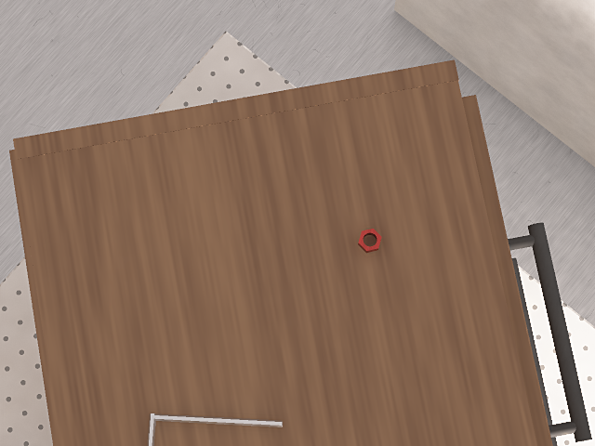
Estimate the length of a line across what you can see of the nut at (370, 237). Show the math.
Real size ≈ 1.5 cm
Endpoints: (366, 252), (373, 229)
Apparent size = √((373 − 366)² + (252 − 229)²) = 24 px
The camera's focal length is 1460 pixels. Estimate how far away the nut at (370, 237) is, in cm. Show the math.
Distance from the camera = focal length × real size ÷ apparent size = 1460 × 1.5 ÷ 24 = 91.2 cm
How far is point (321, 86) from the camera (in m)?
0.923
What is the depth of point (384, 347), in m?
0.889
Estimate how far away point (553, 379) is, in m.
1.284
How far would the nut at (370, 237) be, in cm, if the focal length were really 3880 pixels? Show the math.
Distance from the camera = focal length × real size ÷ apparent size = 3880 × 1.5 ÷ 24 = 242.5 cm
